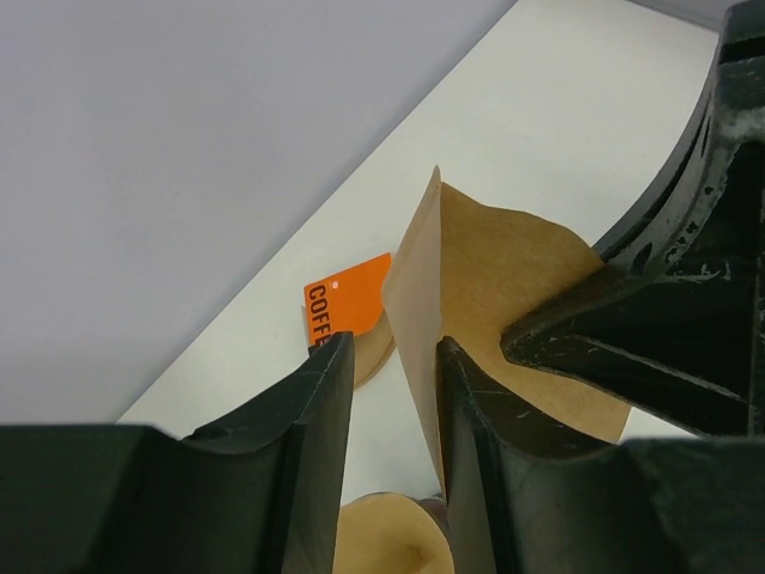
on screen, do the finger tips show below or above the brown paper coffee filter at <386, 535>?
above
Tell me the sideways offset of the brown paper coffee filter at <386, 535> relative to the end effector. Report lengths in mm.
2 mm left
